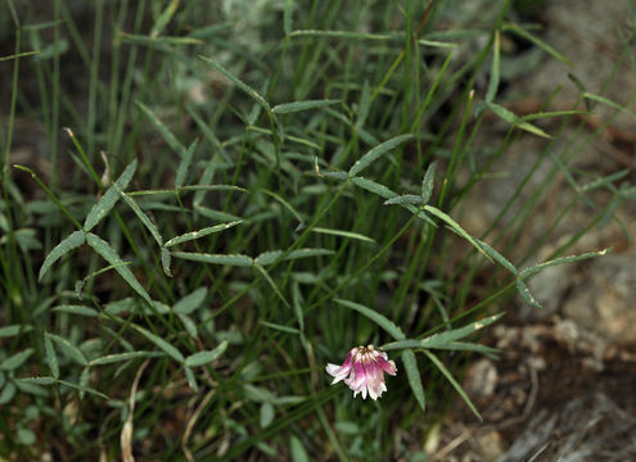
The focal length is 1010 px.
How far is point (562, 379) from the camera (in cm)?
42.0
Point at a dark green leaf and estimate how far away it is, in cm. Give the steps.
Location: (109, 198)
Endpoints: (84, 230), (136, 161)
Apparent span = √((136 - 84)² + (230 - 161)²) = 86 px
Actual span ≈ 2.6 cm
Distance = focal length × actual span / apparent span = 1010 × 2.6 / 86 = 30.5 cm
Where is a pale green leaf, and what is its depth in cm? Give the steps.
Location: (215, 258)
Endpoints: (172, 254), (252, 262)
Apparent span = √((252 - 172)² + (262 - 254)²) = 80 px
Actual span ≈ 2.6 cm
Distance = focal length × actual span / apparent span = 1010 × 2.6 / 80 = 32.8 cm
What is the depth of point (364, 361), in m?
0.308
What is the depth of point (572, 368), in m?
0.425
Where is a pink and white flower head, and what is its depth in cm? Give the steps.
Location: (364, 371)
Endpoints: (326, 371), (396, 371)
Apparent span = 396 - 326 = 70 px
Actual span ≈ 2.1 cm
Distance = focal length × actual span / apparent span = 1010 × 2.1 / 70 = 30.3 cm
